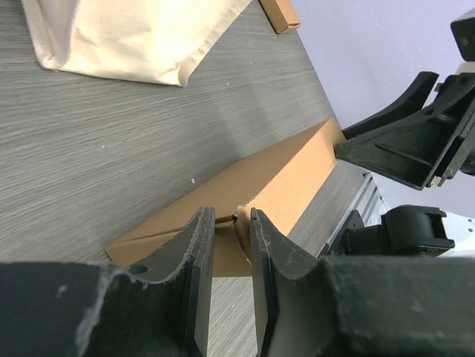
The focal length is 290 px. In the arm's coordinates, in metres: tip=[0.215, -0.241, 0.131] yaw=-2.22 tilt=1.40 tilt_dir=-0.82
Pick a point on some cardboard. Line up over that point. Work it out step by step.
Cardboard: pixel (277, 180)
Where the gripper would land: (231, 215)
Offset right in the picture ≈ 0.038 m
Offset up in the picture ≈ 0.033 m
Picture right, in the arm's axes = (cos(yaw), sin(yaw)) = (cos(-2.22), sin(-2.22)) = (-0.605, -0.797)
Picture up, in the arm's axes = (-sin(yaw), cos(yaw)) = (0.797, -0.605)
Move = offset right * picture right + offset up * picture up = 0.038 * (-0.605, -0.797) + 0.033 * (0.797, -0.605) = (0.003, -0.050) m
Target = tip + move = (0.215, -0.241) + (0.003, -0.050) = (0.218, -0.291) m
Length of the move = sqrt(0.003^2 + (-0.050)^2) = 0.050 m
Lined up already (within 0.02 m)? 0.050 >= 0.02, so no
